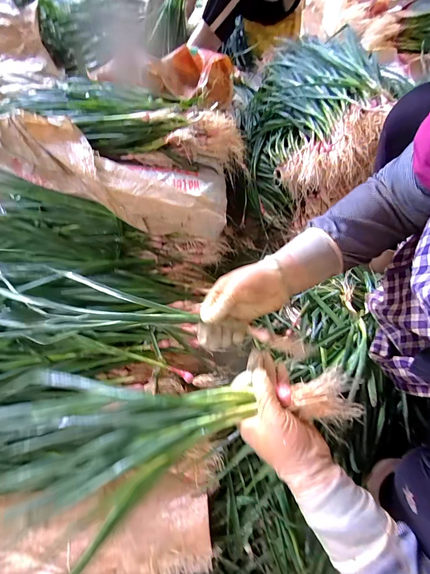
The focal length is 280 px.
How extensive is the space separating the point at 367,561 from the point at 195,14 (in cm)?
264.6

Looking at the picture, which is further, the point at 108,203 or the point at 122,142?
the point at 122,142

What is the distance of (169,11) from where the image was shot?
1.311 metres

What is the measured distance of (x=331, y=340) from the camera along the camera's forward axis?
488mm

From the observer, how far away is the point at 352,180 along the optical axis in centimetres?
65.4

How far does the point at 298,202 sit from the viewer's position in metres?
0.726

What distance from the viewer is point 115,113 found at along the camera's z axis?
24.39 inches

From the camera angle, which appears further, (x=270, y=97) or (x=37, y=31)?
(x=37, y=31)

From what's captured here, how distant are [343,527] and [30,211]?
0.641 meters

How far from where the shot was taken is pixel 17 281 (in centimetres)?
50.4

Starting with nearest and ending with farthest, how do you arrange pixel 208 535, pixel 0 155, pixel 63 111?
pixel 208 535
pixel 0 155
pixel 63 111

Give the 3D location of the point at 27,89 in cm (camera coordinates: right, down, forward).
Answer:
(-82.7, -86.9, 123.2)

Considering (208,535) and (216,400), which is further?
(208,535)

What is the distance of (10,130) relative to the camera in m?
0.496

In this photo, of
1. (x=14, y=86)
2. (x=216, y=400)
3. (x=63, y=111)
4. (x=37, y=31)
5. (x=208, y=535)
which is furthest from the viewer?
(x=37, y=31)

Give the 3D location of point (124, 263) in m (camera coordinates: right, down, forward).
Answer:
(-0.178, -0.045, 0.548)

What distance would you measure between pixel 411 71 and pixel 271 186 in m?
1.186

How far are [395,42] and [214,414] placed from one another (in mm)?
1998

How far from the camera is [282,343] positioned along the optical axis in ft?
1.694

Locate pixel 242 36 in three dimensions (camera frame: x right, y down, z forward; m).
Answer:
(0.149, -1.354, 1.510)

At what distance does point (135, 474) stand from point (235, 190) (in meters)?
0.745

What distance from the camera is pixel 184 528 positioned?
43.9cm

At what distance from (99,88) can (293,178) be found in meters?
0.533
